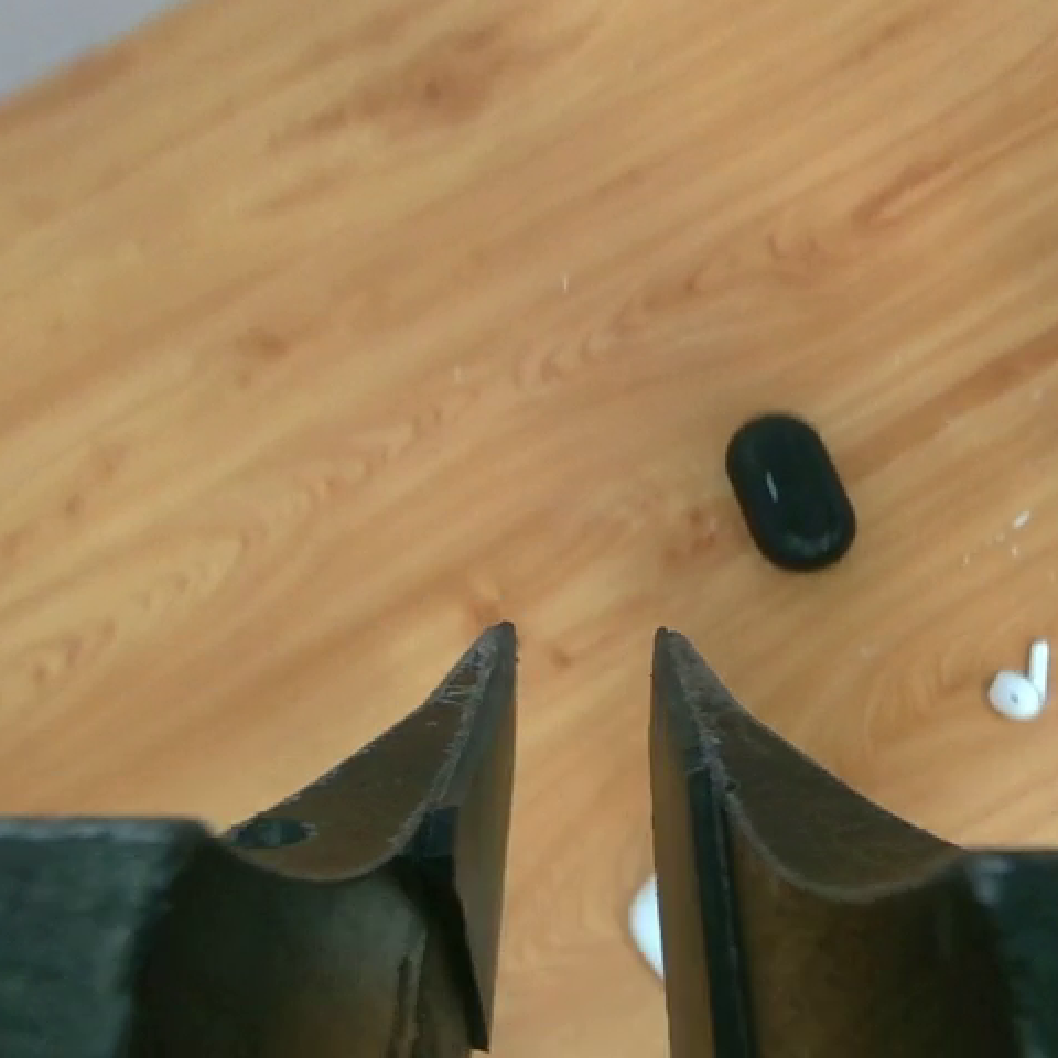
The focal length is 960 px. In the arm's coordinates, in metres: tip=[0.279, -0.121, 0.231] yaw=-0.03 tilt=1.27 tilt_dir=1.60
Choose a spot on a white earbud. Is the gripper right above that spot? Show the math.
White earbud: pixel (1019, 693)
Spot straight below the gripper: (691, 803)
Error right in the image ≈ 0.118 m
Error up in the image ≈ 0.036 m
Image right, in the arm's axes = (cos(yaw), sin(yaw)) = (cos(-0.03), sin(-0.03)) = (1.000, -0.030)
Image up, in the arm's axes = (-sin(yaw), cos(yaw)) = (0.030, 1.000)
Move = error right * image right + error up * image up = 0.118 * (1.000, -0.030) + 0.036 * (0.030, 1.000) = (0.119, 0.032) m
Goal = tip + move = (0.279, -0.121) + (0.119, 0.032) = (0.398, -0.089) m
Length of the move = sqrt(0.119^2 + 0.032^2) = 0.123 m
Lined up (within 0.02 m)? 0.123 >= 0.02, so no
